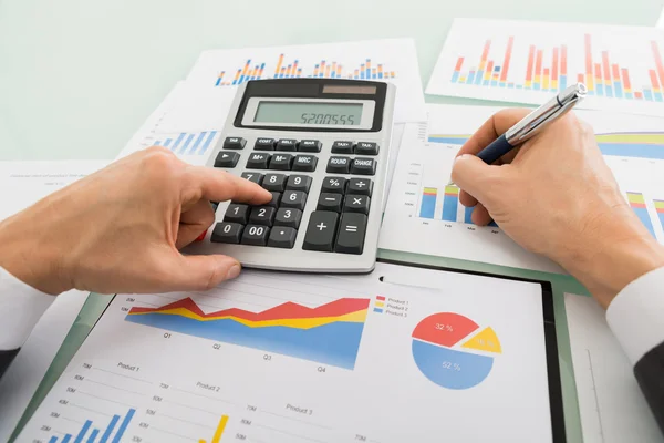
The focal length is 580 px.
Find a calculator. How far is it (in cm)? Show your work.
Location: (305, 174)
Edges: (272, 267), (339, 79)
Size in pixels = √((339 − 272)² + (267 − 79)²) = 200 px
Actual size ≈ 16.3 cm
Distance from the camera = focal length × actual size / size in pixels = 580 × 16.3 / 200 = 47.3 cm
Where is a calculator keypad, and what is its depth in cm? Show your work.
Location: (293, 194)
Edges: (227, 207), (371, 192)
Size in pixels = √((371 − 227)² + (207 − 192)²) = 145 px
Actual size ≈ 11.2 cm
Distance from the camera = focal length × actual size / size in pixels = 580 × 11.2 / 145 = 44.8 cm
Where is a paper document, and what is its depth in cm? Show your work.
Location: (320, 65)
Edges: (196, 63), (417, 72)
Size in pixels = √((417 − 196)² + (72 − 63)²) = 221 px
Actual size ≈ 26.6 cm
Distance from the camera = focal length × actual size / size in pixels = 580 × 26.6 / 221 = 69.8 cm
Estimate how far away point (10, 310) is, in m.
0.393
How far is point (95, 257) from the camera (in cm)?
39.2
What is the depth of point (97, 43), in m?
0.792
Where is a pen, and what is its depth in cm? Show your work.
Location: (533, 123)
Edges: (450, 182), (584, 86)
Size in pixels = √((584 − 450)² + (182 − 86)²) = 165 px
Actual size ≈ 12.0 cm
Distance from the camera = focal length × actual size / size in pixels = 580 × 12.0 / 165 = 42.2 cm
